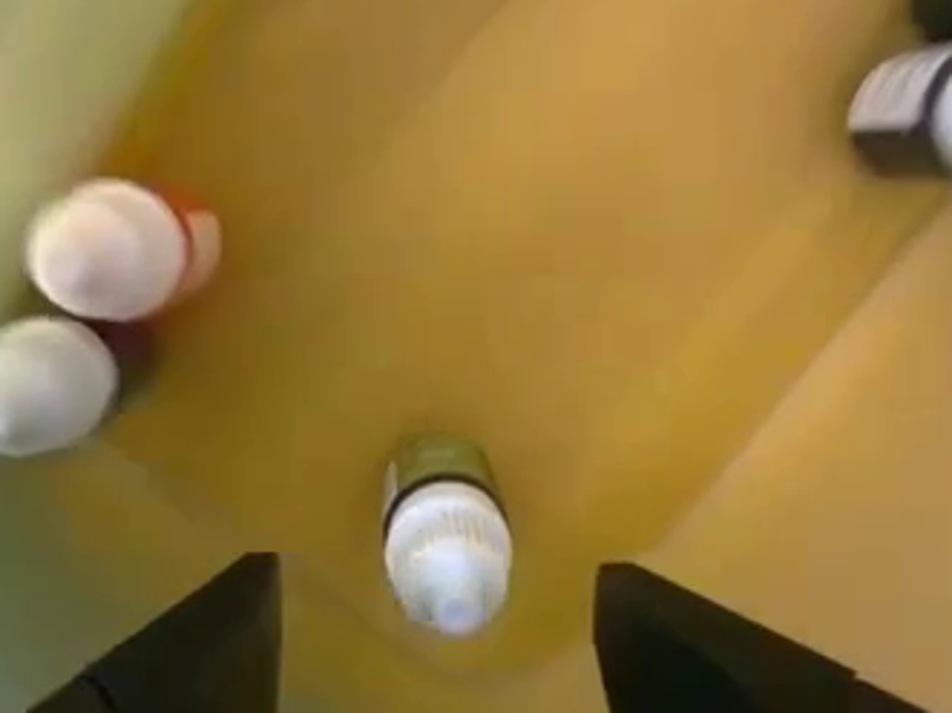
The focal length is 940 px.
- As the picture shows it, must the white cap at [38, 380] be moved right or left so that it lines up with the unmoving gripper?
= right
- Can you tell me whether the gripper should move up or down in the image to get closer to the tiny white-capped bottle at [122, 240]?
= up
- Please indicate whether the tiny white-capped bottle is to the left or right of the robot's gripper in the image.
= left
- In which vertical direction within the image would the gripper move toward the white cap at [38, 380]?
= up
